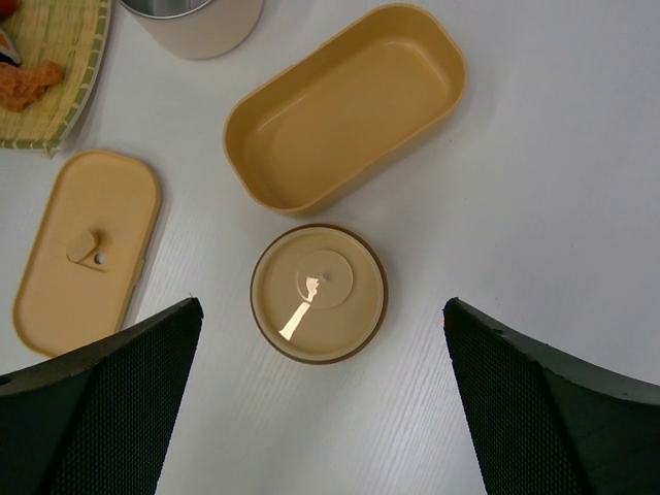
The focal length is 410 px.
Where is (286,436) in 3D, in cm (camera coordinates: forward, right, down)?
(32.4, -3.5, 15.0)

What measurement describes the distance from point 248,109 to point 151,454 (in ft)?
0.90

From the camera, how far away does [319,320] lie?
0.32 meters

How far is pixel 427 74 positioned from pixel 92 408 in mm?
336

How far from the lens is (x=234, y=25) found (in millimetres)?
336

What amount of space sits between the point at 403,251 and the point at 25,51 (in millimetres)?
407

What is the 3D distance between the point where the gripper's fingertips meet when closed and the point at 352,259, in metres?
0.17

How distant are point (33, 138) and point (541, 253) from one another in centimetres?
45.0

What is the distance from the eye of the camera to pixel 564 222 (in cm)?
31.4

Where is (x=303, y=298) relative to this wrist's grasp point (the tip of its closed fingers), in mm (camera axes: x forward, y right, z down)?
(174, -17, 18)

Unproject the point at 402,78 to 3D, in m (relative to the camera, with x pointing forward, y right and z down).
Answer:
(0.337, 0.061, -0.144)

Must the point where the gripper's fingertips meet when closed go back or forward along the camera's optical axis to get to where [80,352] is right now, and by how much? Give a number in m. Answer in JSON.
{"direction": "back", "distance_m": 0.054}

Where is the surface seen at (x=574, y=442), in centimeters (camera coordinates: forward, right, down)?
(7.2, 4.4, 3.4)

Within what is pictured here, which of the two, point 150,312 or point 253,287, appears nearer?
point 253,287

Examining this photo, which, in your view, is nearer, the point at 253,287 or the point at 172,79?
the point at 253,287

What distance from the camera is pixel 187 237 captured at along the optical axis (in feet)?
1.15

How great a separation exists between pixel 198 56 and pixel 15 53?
0.18 m

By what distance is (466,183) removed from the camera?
32.6 cm

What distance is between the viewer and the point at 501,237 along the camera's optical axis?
12.54 inches

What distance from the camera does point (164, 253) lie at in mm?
352

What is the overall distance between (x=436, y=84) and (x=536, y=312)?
20.0 centimetres

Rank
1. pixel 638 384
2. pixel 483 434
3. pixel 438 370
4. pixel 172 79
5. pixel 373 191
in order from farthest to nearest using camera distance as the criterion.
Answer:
pixel 172 79 > pixel 373 191 > pixel 438 370 > pixel 483 434 > pixel 638 384

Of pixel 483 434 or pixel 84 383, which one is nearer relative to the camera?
pixel 84 383

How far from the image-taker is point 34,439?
65 mm

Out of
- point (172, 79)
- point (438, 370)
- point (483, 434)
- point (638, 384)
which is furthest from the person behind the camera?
point (172, 79)

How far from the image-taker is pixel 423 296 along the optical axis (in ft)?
1.05

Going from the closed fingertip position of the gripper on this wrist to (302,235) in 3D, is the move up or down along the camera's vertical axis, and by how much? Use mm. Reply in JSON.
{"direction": "up", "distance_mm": 32}
